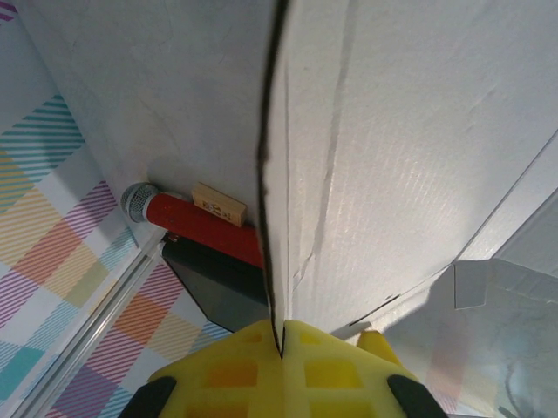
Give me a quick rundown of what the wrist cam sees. A pale cardboard panel stands across the view, with its edge running down toward the gripper. To its left there's a toy-like microphone, a small wooden block and a dark box on a surface with a patterned cover. The right side is mostly more pale cardboard with some bright light on it.
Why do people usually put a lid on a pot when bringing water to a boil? The lid traps heat and steam, so the water boils faster.
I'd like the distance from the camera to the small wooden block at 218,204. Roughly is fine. 14 inches
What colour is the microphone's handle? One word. Red
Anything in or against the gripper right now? The edge of the cardboard panel appears to be between the gripper's fingers.
